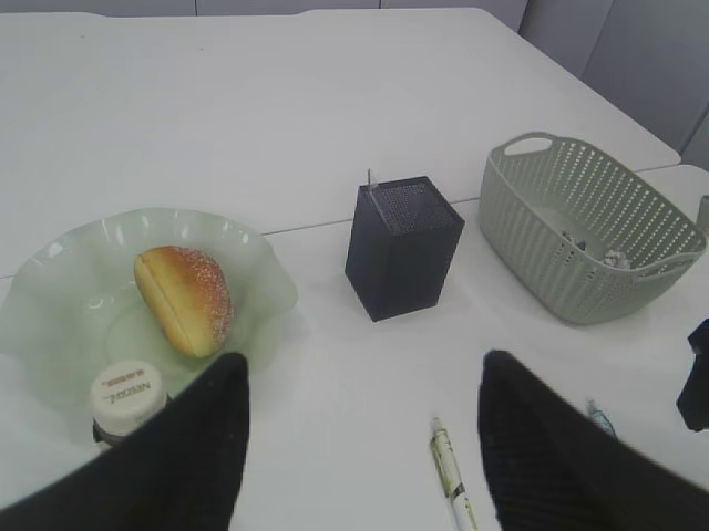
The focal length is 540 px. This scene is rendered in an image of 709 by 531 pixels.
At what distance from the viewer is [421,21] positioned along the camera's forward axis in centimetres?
111.1

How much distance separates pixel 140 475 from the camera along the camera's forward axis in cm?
7.3

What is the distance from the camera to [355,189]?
26.15 inches

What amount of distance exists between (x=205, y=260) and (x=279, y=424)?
0.482 ft

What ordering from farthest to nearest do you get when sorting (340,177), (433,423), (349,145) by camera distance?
(349,145), (340,177), (433,423)

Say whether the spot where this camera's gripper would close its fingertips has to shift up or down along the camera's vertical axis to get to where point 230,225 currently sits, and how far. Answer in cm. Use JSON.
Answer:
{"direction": "up", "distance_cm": 5.1}

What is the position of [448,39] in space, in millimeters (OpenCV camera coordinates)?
(178, -401, 1060)

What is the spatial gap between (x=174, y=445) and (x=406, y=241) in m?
0.375

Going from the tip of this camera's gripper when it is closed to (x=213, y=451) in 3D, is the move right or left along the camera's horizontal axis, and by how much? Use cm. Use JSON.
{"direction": "left", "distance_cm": 2.7}

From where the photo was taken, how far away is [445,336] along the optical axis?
1.679ft

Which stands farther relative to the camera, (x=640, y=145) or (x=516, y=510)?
(x=640, y=145)

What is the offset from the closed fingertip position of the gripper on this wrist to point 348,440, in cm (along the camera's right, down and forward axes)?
(-0.8, 11.9, 30.1)

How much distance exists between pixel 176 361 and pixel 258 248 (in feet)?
0.389

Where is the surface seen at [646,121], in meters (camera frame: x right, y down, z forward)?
(0.594, -0.256, 1.124)

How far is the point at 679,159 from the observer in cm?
82.3

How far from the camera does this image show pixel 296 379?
1.498 ft

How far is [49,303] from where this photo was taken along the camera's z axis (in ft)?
1.441

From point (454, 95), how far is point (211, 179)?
0.445m

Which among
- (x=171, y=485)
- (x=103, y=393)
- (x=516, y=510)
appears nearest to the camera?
(x=171, y=485)

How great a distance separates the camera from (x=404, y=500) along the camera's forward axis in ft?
1.294

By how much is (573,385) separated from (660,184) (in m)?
0.418

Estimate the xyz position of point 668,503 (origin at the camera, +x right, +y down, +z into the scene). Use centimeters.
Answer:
(3.8, 3.1, 6.6)

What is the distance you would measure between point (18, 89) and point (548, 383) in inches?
29.16

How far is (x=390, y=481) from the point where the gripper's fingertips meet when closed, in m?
0.317

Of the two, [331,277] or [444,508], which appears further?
[331,277]

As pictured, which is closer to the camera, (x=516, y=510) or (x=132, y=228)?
(x=516, y=510)

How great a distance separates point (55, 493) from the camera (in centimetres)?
6.9
